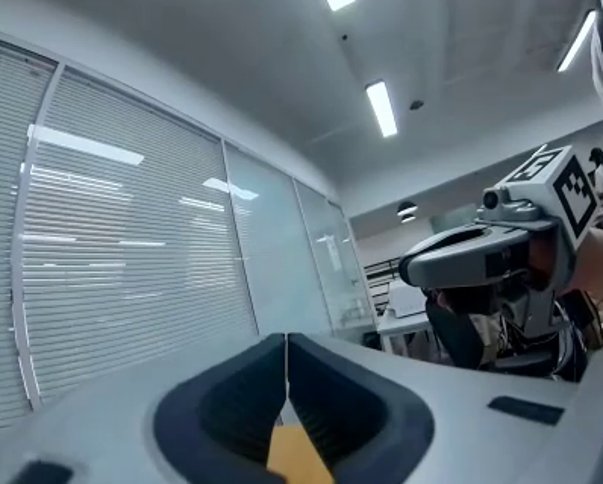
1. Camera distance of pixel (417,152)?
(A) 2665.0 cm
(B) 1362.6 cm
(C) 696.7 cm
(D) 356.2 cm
D
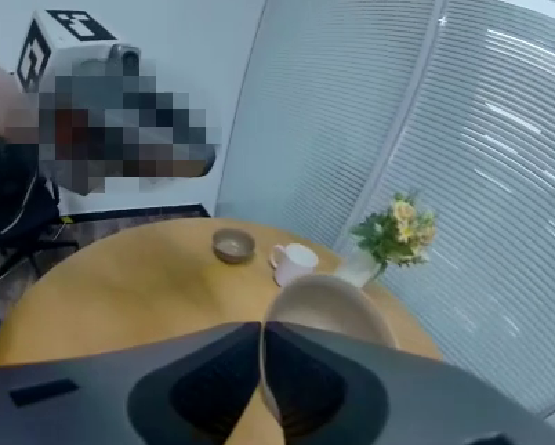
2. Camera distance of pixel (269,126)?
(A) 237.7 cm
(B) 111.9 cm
B
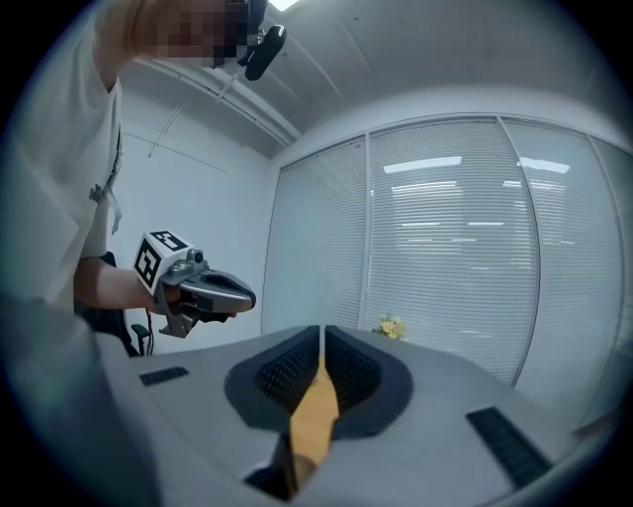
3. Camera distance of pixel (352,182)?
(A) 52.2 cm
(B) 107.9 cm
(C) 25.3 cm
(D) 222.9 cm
B
